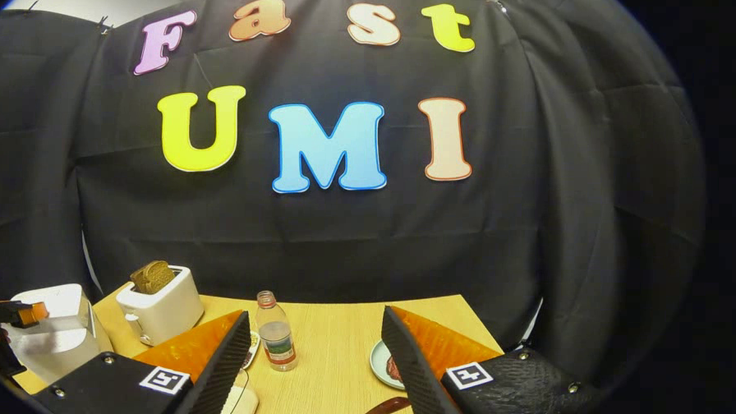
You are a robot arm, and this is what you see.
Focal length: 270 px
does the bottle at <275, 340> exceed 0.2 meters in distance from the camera Yes
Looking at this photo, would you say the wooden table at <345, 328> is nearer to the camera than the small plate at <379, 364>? No
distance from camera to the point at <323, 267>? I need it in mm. 761 millimeters from the camera.
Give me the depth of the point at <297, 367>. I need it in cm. About 42.2 centimeters from the camera.
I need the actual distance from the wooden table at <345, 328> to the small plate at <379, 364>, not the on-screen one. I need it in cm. The distance is about 16.0 centimeters.
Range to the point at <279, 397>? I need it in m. Around 0.332 meters.
